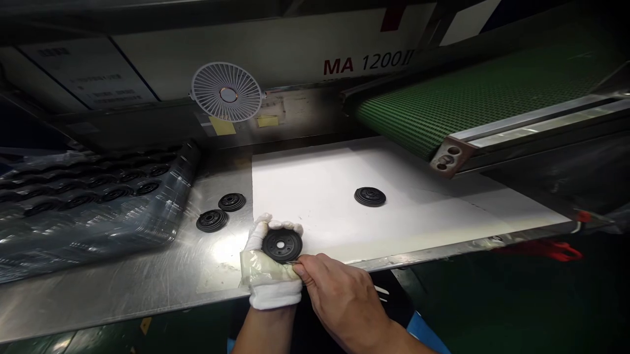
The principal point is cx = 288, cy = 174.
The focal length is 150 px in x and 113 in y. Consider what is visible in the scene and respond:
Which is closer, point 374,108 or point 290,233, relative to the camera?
point 290,233

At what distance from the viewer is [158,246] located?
299 millimetres

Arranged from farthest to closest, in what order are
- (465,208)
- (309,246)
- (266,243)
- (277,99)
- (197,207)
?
(277,99)
(197,207)
(465,208)
(309,246)
(266,243)

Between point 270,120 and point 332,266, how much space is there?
1.801ft

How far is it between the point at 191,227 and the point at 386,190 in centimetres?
45.9

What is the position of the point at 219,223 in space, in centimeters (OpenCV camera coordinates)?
(-14.2, 13.5, 32.0)

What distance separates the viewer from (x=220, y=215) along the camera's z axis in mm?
333

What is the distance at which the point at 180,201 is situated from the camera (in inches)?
14.97

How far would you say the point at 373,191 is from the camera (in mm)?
347

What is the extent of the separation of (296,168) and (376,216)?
25.6 centimetres

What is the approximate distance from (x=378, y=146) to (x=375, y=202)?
0.307 metres

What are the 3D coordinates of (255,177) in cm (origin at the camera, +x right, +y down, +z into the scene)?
(-9.5, 1.2, 45.0)

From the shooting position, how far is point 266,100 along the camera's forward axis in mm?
494

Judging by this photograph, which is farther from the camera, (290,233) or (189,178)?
(189,178)

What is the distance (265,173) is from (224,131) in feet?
0.877

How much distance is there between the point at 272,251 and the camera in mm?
233

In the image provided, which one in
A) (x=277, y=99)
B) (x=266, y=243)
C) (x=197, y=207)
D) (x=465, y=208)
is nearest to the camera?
(x=266, y=243)

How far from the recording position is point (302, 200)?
14.31 inches

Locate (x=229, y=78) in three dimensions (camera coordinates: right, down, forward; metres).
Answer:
(-0.125, -0.270, 0.327)

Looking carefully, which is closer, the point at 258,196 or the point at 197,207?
the point at 258,196

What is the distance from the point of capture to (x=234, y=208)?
0.361m

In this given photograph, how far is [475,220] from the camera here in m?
0.288

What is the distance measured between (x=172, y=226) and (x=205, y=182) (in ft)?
0.601
